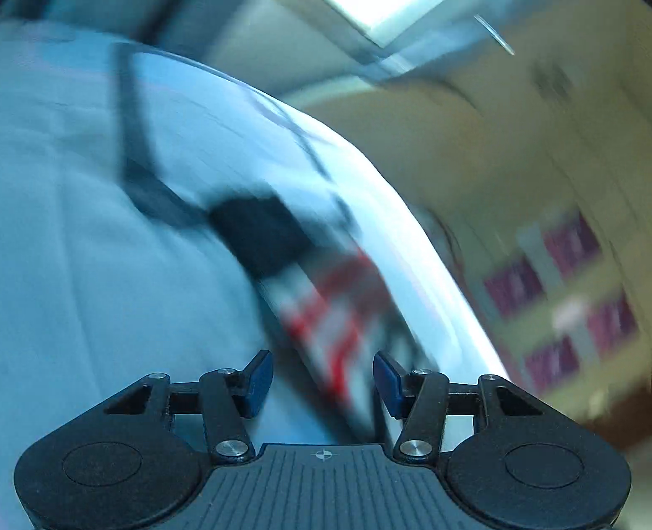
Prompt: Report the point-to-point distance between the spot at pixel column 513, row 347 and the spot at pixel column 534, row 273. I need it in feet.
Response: 2.2 ft.

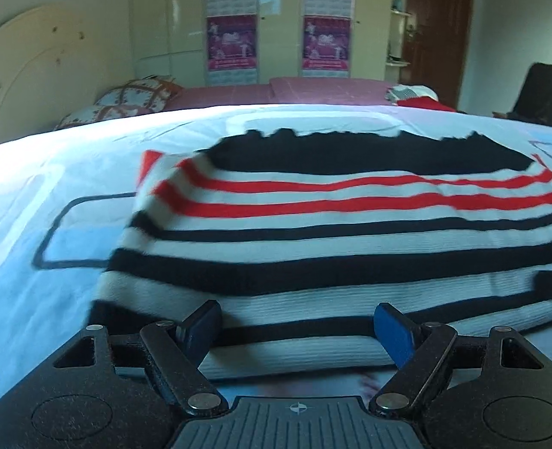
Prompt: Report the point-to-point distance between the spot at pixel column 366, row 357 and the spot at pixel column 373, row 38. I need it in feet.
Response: 9.5 ft.

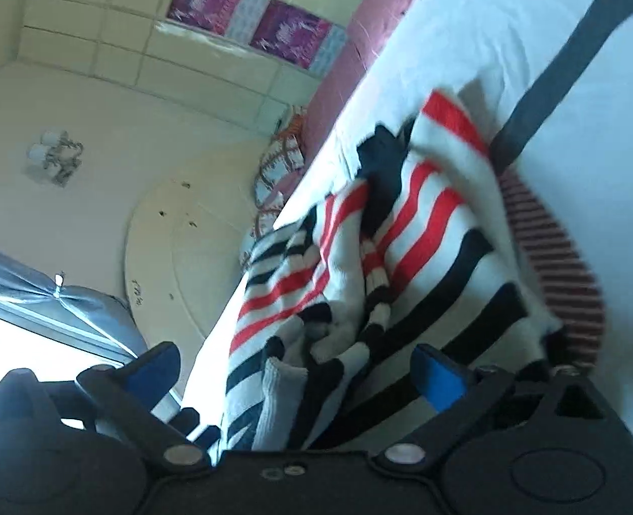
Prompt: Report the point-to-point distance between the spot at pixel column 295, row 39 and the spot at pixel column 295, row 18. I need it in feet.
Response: 0.5 ft.

